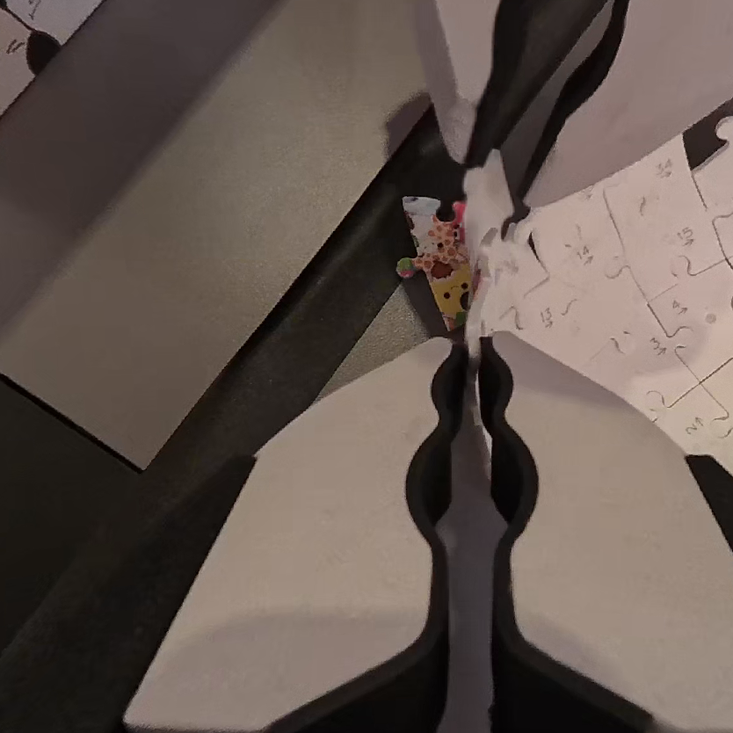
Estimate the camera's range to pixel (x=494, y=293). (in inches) Roughly 6.1 inches.
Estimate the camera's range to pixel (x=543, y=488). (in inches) Roughly 3.4 inches.
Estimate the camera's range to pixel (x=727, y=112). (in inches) Roughly 8.0 inches.
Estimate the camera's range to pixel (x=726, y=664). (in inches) Roughly 2.4 inches.
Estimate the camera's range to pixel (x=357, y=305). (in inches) Roughly 7.9 inches.
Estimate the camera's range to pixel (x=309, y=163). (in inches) Roughly 8.1 inches.
